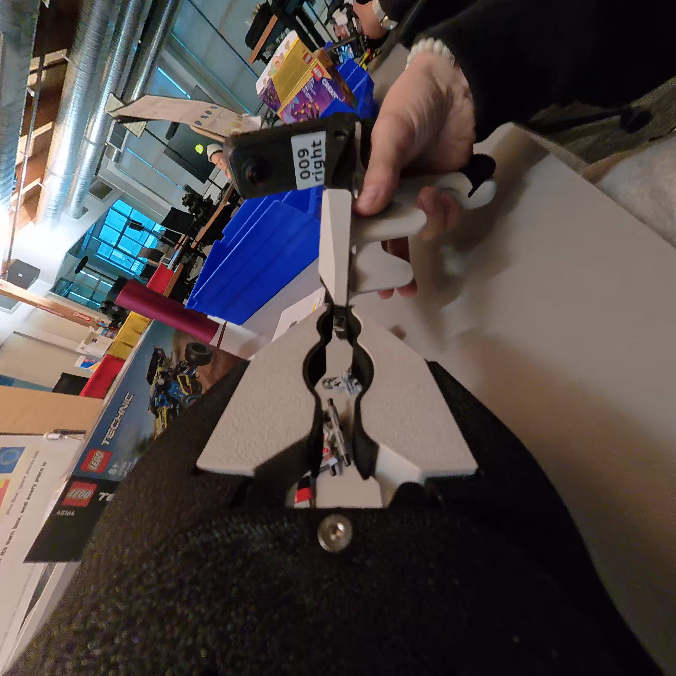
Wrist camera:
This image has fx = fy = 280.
1. Which is nearer to us in this shot, the surface at <194, 233> or the surface at <6, 240>?
the surface at <194, 233>
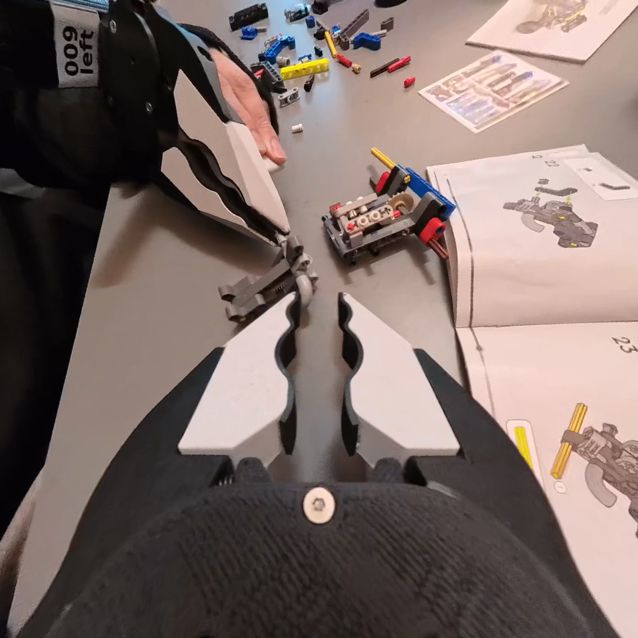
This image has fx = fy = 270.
2. Which is nearer to us in this shot, the surface at <349, 256> or the surface at <292, 574>?
the surface at <292, 574>
